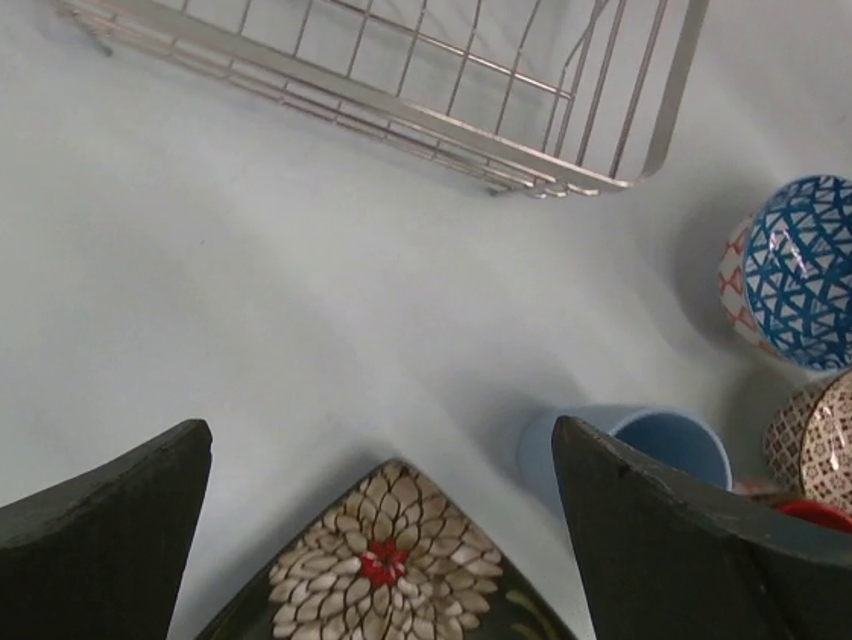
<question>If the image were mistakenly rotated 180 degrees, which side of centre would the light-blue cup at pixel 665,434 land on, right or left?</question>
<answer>left</answer>
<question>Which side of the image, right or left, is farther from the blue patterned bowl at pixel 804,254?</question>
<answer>left</answer>
